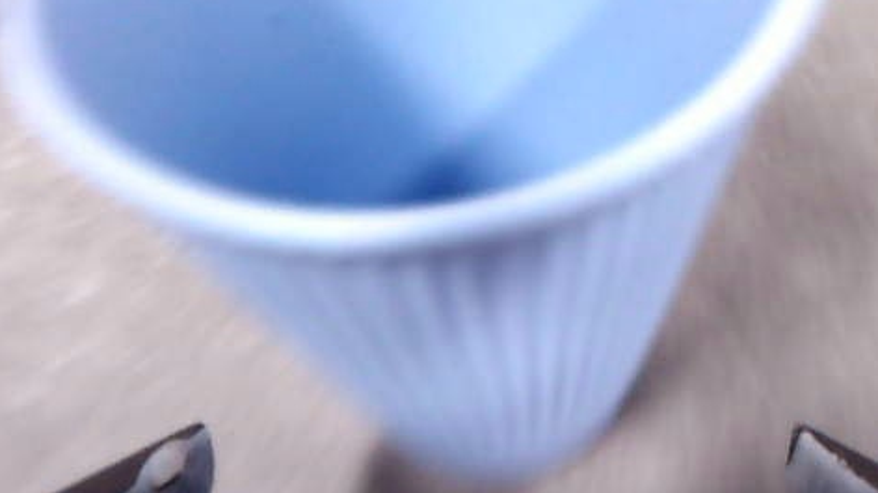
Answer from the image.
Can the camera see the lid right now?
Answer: No
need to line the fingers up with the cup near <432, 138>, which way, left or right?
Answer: Left
